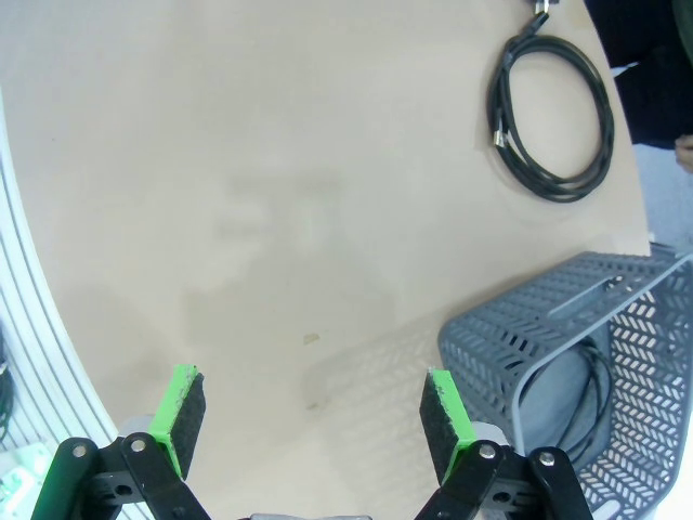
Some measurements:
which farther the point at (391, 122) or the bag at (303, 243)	No bag in this image
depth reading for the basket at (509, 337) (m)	0.252
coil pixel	(562, 194)
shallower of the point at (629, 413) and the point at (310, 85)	point at (310, 85)
